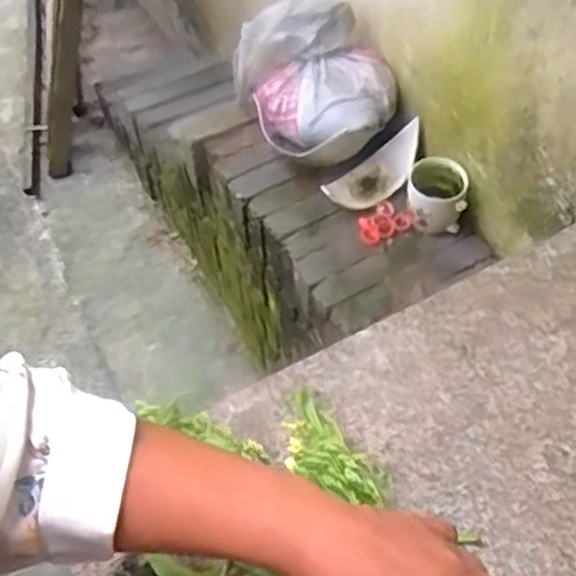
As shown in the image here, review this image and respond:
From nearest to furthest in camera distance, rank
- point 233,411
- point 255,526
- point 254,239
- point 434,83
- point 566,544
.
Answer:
1. point 255,526
2. point 566,544
3. point 233,411
4. point 434,83
5. point 254,239

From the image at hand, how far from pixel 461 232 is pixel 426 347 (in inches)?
17.82

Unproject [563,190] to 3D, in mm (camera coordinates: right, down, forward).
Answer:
(322, -113, 881)

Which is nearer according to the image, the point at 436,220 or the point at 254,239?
the point at 436,220

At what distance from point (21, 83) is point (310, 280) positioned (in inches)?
50.59

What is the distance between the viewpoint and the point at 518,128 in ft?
2.979

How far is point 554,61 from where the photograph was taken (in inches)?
31.30

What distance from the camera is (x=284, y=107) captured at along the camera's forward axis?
43.53 inches

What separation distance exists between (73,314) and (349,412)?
43.32 inches

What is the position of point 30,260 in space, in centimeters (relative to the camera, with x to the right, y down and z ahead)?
(-54.3, -5.9, 166.2)

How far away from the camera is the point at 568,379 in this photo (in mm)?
638

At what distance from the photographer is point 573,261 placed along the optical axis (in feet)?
2.330

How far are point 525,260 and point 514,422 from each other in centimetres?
17.2

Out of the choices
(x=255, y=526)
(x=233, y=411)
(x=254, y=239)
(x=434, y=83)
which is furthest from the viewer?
(x=254, y=239)

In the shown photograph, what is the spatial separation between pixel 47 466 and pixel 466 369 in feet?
1.261

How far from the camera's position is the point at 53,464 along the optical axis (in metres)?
0.361

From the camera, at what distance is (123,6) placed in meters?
2.191

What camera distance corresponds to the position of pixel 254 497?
37.9cm

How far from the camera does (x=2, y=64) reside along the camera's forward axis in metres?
2.063

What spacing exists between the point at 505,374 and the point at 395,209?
0.482 meters

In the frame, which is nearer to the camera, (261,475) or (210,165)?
(261,475)

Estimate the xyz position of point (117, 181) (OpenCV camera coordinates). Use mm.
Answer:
(-388, -245, 1783)

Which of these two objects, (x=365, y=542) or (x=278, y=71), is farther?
(x=278, y=71)
